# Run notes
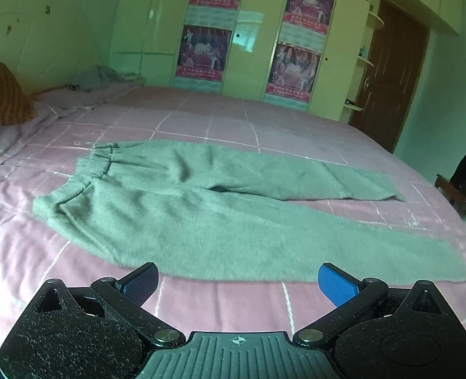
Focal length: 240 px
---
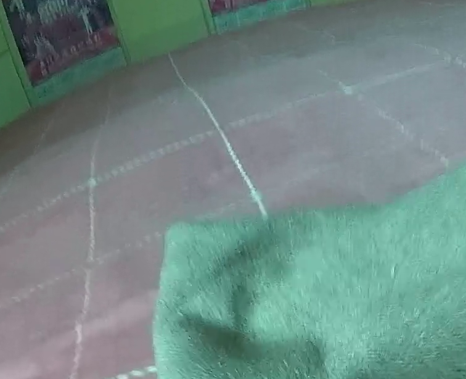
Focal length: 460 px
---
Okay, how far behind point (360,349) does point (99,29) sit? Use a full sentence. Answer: From the viewpoint, point (99,29) is farther than point (360,349) by approximately 1.427 m.
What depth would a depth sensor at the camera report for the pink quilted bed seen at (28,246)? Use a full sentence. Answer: Seen from the camera, the pink quilted bed seen at (28,246) lies at a depth of 0.441 m.
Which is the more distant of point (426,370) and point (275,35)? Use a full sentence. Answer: When point (426,370) and point (275,35) are compared by camera distance, the farther is point (275,35).
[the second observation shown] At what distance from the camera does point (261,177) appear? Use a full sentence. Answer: The estimated depth of point (261,177) from the camera is 0.387 m.
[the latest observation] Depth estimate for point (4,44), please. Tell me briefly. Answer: The camera is separated from point (4,44) by 1.522 m.
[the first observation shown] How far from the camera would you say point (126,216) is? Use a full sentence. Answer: Relative to the camera, point (126,216) sits at a depth of 0.338 m.
